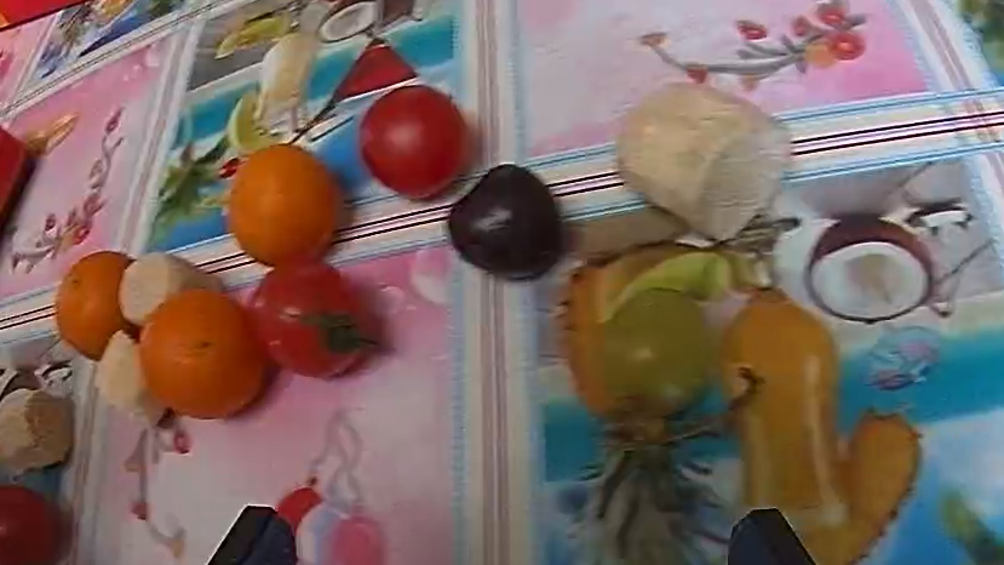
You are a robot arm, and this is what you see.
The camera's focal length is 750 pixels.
To reach the green grape, does the red tomato @ <411, 131> need to go left or right, judging by the image? Format: JSON -> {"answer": "right"}
To get the green grape to the red tomato @ <411, 131>, which way does it have to go in the frame: down or up? Format: JSON -> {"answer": "up"}
Given a 50 mm finger opening, is the green grape too wide? Format: JSON -> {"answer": false}
